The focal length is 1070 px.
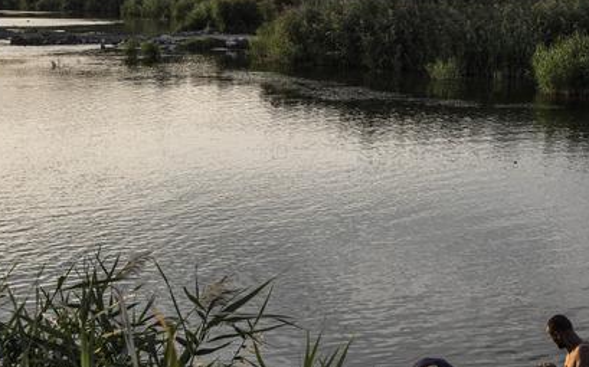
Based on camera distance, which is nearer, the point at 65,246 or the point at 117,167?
the point at 65,246

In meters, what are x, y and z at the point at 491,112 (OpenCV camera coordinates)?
(5.38, -1.92, 28.88)

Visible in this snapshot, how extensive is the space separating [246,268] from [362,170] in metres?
7.03

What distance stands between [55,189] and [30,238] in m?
3.67

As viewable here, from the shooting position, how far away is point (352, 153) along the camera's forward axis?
23545mm

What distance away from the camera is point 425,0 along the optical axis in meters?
40.6

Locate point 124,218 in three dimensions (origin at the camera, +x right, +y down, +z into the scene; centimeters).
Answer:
(-274, 55, 1788)

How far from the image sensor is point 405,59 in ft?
128

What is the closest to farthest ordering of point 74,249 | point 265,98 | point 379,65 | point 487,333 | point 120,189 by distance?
point 487,333, point 74,249, point 120,189, point 265,98, point 379,65

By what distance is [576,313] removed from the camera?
13.4 metres

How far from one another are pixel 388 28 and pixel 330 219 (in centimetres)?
2298

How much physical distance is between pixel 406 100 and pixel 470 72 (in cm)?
626

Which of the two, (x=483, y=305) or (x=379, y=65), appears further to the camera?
(x=379, y=65)

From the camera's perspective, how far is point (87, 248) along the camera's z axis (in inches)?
628

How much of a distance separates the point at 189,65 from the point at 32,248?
87.8 ft

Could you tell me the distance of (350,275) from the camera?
14.9 m

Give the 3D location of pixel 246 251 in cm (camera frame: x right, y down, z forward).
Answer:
(-68, 98, 1593)

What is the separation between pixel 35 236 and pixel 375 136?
10780 millimetres

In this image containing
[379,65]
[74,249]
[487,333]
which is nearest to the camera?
[487,333]

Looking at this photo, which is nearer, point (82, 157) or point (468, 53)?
point (82, 157)

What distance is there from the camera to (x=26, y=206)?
18839 mm

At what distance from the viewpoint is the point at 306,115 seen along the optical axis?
28766 mm

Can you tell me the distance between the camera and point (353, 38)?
41032mm
